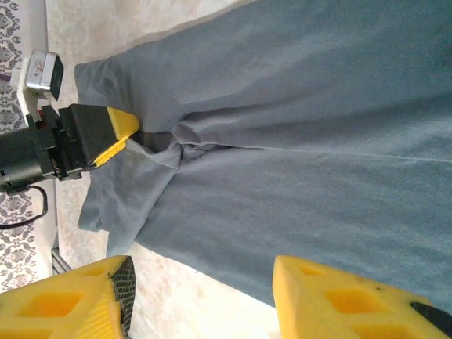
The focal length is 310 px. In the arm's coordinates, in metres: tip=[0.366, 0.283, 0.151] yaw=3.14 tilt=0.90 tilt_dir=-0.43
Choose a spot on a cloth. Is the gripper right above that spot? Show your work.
Cloth: pixel (299, 107)
Where the gripper would land: (374, 195)
Gap right in the picture ≈ -0.051 m
Gap up in the picture ≈ 0.053 m
Picture right, in the arm's axes = (cos(yaw), sin(yaw)) = (cos(3.14), sin(3.14)) = (-1.000, 0.002)
Picture up, in the arm's axes = (-sin(yaw), cos(yaw)) = (-0.002, -1.000)
Move = gap right · picture right + gap up · picture up = -0.051 · (-1.000, 0.002) + 0.053 · (-0.002, -1.000) = (0.051, -0.053) m
New position = tip + move = (0.366, 0.283) + (0.051, -0.053) = (0.417, 0.230) m
Distance to move = √(0.051² + (-0.053)²) = 0.074 m
Lined up (within 0.02 m)? 0.074 ≥ 0.02, so no
